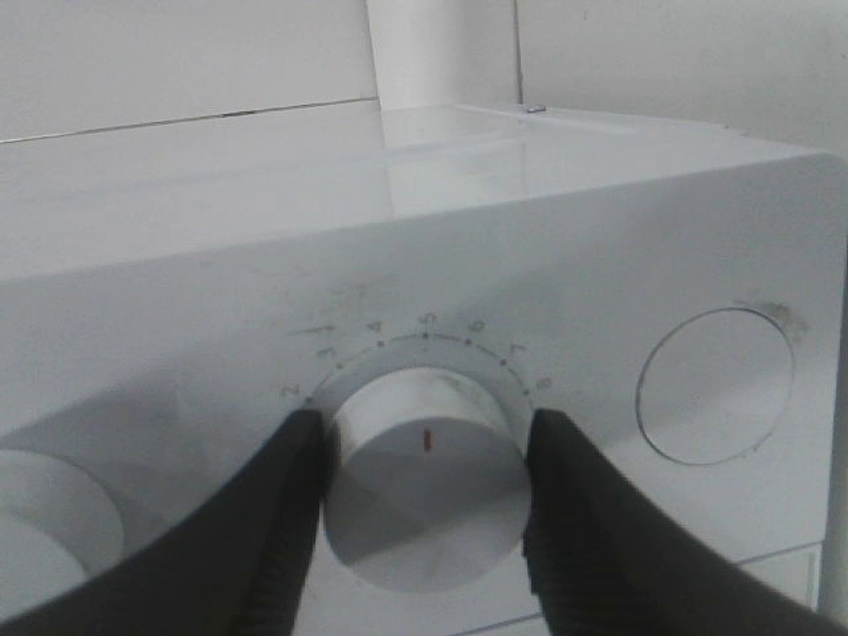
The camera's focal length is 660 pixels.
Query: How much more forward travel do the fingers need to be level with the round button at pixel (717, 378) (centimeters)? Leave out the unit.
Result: 1
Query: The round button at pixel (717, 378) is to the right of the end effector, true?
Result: Yes.
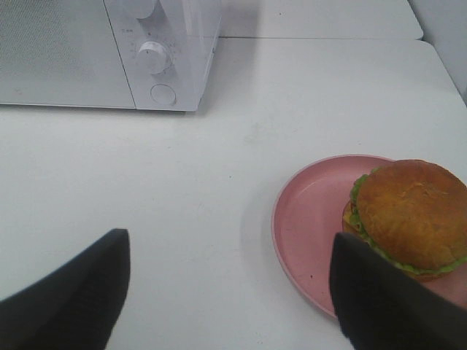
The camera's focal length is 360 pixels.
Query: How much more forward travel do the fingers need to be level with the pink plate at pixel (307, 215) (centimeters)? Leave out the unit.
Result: 26
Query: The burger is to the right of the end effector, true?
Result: Yes.
